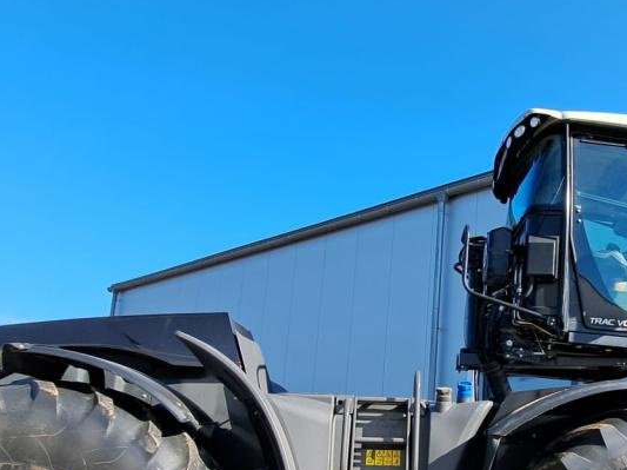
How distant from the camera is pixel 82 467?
8.72ft

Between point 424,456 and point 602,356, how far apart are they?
4.25ft

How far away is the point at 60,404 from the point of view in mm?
2776

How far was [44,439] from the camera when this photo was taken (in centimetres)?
273

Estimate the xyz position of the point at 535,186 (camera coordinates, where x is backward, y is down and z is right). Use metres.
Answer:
(-3.75, -0.31, 1.41)

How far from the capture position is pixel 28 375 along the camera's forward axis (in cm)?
327

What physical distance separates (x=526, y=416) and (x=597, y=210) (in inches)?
55.5

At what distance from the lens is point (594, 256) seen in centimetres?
327

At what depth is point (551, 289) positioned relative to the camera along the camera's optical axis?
3251 mm

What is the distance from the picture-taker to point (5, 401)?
2811 millimetres

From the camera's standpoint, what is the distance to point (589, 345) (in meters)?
3.13

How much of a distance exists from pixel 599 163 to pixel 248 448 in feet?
8.16

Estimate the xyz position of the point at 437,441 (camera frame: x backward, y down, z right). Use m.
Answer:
(-2.78, 0.98, 0.58)

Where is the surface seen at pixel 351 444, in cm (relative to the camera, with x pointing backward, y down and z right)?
(-279, 97, 18)

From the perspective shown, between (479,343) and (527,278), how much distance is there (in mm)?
974

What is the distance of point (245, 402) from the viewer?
112 inches

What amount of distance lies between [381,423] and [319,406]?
0.30m
